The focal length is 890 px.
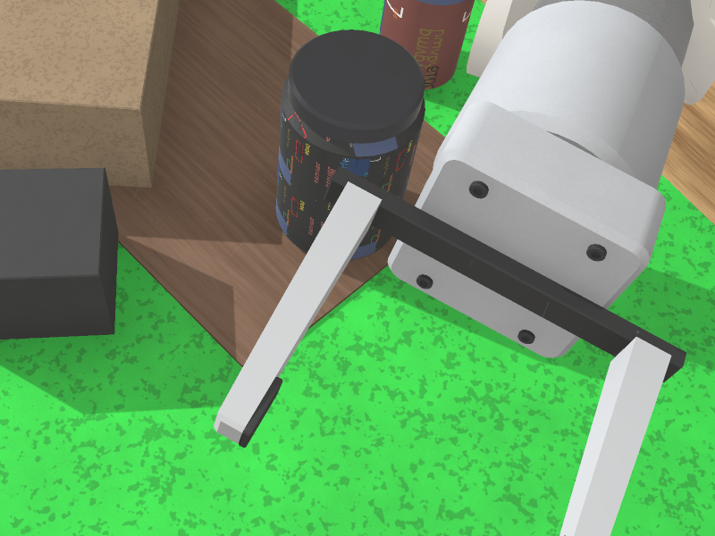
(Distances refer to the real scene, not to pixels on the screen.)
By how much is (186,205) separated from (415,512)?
24.8 centimetres

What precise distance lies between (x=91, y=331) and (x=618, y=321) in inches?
14.47

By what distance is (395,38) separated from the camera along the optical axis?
635 mm

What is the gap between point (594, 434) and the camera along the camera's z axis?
0.23 meters

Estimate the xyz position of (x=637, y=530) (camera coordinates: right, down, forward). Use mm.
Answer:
(159, 149, 507)

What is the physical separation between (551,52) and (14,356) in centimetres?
38.5

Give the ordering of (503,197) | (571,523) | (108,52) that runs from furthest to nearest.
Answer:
(108,52), (503,197), (571,523)

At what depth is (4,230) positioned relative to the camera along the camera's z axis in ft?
1.60

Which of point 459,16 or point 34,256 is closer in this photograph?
point 34,256

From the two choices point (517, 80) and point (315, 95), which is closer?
point (517, 80)

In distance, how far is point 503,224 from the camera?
0.773 feet

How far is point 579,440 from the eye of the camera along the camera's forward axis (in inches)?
20.98

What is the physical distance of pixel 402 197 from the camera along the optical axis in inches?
21.89

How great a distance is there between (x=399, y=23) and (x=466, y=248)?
41.7cm

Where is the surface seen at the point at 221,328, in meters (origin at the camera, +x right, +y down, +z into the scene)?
(-0.083, 0.037, 0.545)

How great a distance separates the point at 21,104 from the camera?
0.53 metres

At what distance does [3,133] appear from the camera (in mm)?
548
